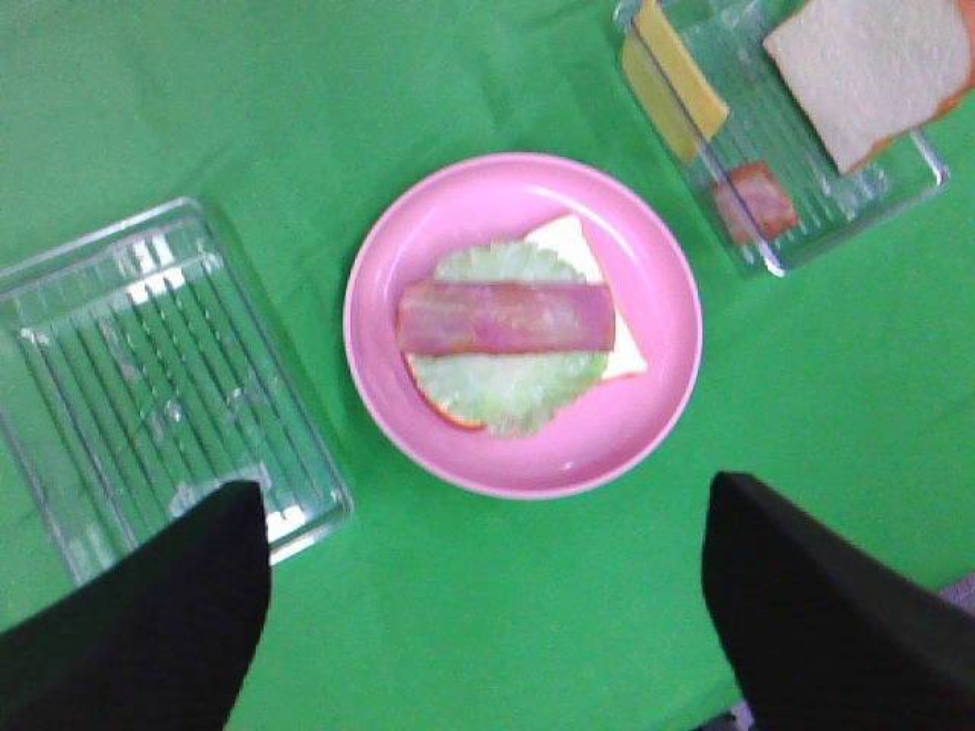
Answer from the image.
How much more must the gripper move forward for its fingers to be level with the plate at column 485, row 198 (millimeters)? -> 358 millimeters.
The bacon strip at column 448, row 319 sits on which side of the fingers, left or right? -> Left.
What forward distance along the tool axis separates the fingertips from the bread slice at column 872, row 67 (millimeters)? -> 371 millimeters.
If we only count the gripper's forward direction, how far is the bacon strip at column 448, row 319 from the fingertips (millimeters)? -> 298 millimeters.
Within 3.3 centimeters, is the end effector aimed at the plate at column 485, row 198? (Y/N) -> Y.
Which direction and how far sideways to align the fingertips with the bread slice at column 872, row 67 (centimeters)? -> Right 23.5 centimeters.
